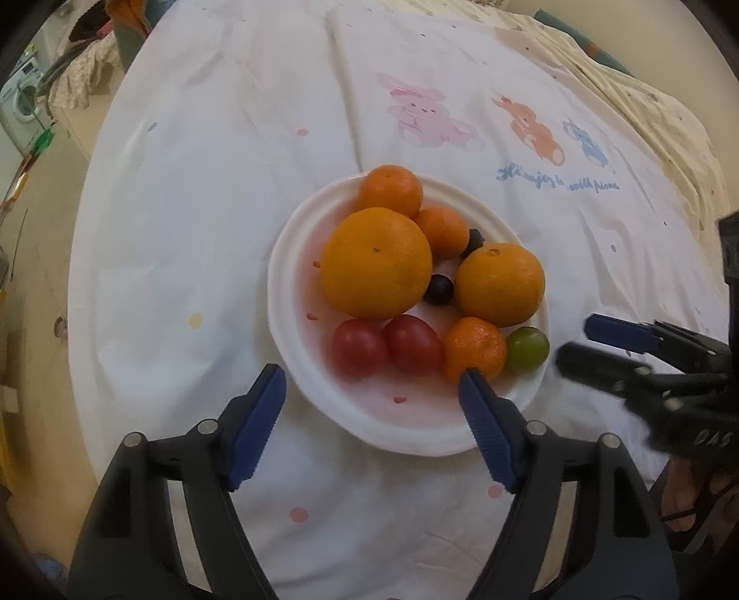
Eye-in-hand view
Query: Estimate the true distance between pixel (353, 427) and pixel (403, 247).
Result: Around 93 millimeters.
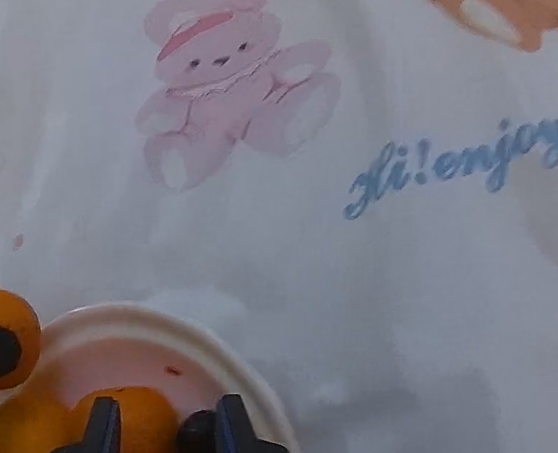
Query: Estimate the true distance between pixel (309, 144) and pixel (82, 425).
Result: Around 148 millimeters.
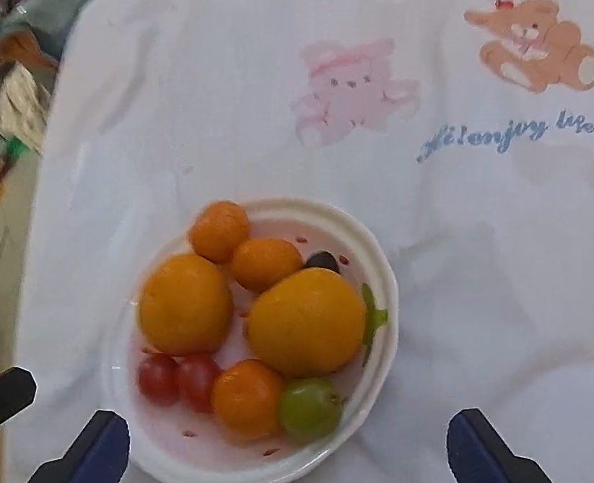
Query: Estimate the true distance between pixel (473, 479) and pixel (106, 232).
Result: Around 360 millimeters.
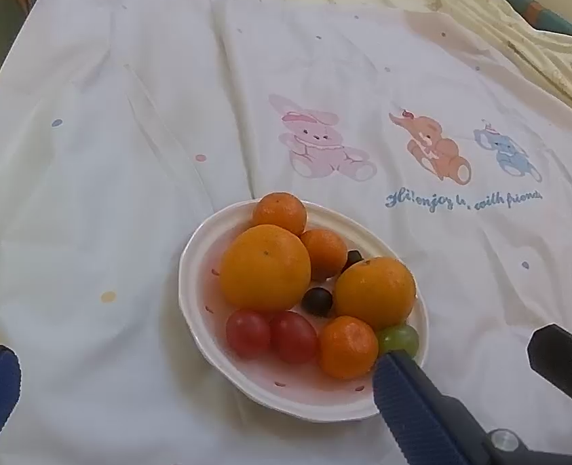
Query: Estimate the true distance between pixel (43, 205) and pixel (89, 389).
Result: Around 149 millimeters.
